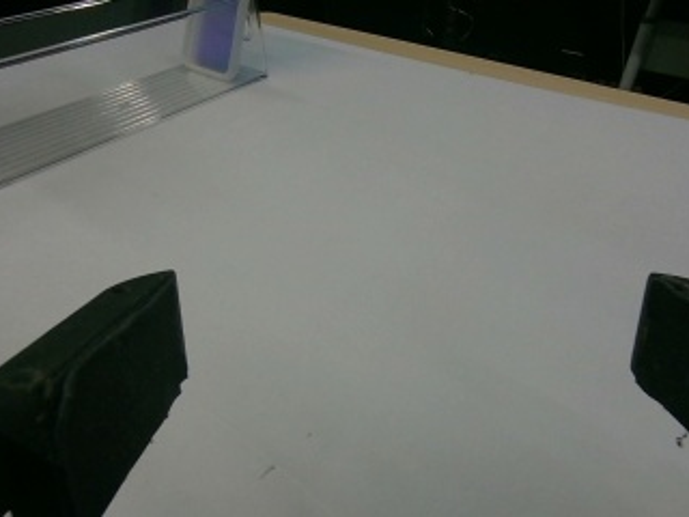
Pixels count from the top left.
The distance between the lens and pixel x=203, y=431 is 18.1 cm.
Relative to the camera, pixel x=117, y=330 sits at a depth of 7.0 cm.
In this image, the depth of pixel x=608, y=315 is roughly 21.1 cm.
